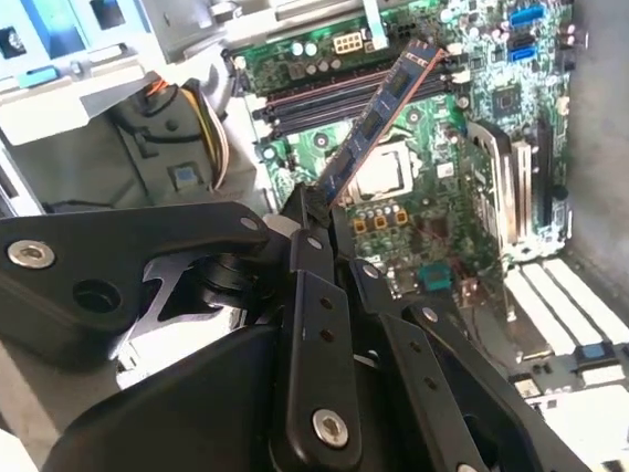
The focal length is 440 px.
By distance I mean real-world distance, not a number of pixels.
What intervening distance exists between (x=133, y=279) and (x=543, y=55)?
352 mm

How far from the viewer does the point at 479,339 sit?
34.3cm

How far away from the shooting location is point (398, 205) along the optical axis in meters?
0.382

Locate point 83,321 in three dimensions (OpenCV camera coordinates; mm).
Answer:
(-34, 13, 63)

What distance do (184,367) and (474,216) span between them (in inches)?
12.88

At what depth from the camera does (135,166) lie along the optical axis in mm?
368

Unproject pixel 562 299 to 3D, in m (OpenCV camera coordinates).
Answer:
(0.206, 0.053, 0.368)

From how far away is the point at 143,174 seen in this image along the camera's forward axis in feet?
1.208

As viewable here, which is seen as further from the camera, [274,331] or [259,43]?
[259,43]

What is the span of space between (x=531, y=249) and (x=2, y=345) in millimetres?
426

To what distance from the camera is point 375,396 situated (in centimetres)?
8.3

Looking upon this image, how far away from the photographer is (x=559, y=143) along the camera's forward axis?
14.15 inches

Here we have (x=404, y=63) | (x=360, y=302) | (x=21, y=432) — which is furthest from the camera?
(x=404, y=63)

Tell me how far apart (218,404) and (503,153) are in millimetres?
277

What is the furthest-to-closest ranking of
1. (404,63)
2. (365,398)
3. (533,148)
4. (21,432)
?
(533,148) → (404,63) → (365,398) → (21,432)

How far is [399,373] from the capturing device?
3.22 inches

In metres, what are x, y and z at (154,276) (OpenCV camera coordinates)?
(-0.033, 0.008, 0.088)

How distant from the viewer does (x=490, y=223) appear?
328 millimetres

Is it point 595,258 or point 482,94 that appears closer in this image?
point 482,94

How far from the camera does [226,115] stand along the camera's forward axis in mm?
342

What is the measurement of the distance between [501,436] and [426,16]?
29.8 cm

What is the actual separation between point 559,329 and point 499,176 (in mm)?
137
